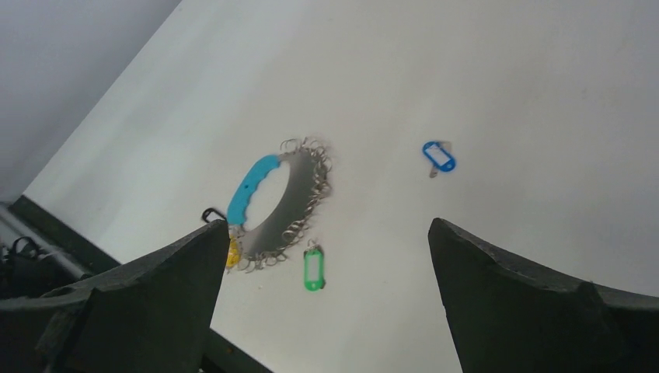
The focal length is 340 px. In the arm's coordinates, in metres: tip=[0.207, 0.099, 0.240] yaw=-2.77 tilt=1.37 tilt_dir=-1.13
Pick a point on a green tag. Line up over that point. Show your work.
Green tag: pixel (314, 280)
Spot straight below the gripper: (403, 298)
Offset right in the picture ≈ -0.099 m
Offset up in the picture ≈ 0.026 m
Picture right, in the arm's axes = (cos(yaw), sin(yaw)) = (cos(-2.77), sin(-2.77)) = (-0.932, -0.363)
Picture up, in the arm's axes = (-sin(yaw), cos(yaw)) = (0.363, -0.932)
Move = offset right · picture right + offset up · picture up = -0.099 · (-0.932, -0.363) + 0.026 · (0.363, -0.932) = (0.102, 0.012) m
New position = tip + move = (0.207, 0.099) + (0.102, 0.012) = (0.309, 0.111) m
Distance to move = √(0.102² + 0.012²) = 0.103 m
Lined up to begin with (within 0.02 m)? 0.103 ≥ 0.02, so no
